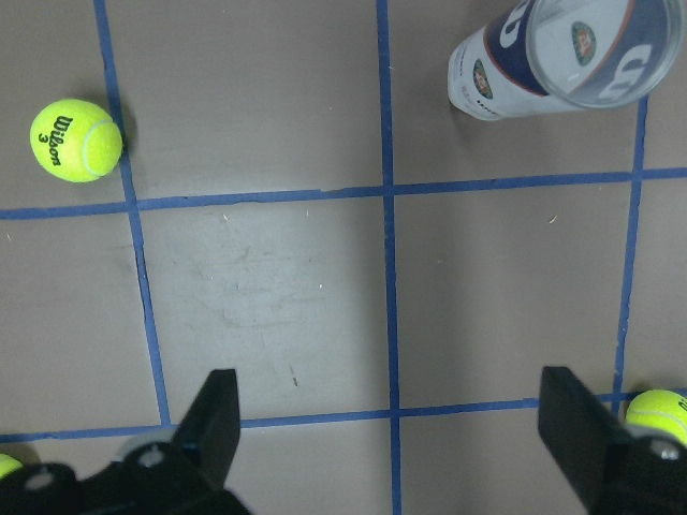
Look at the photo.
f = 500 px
the point at [428, 407] distance from lens (centimeters):
53.1
depth reading for the point at [114, 326] (centimeters):
49.3
depth of the point at [382, 469] (centimeters):
54.7
greater camera distance (the point at [543, 64], the point at [58, 120]):
point at [58, 120]
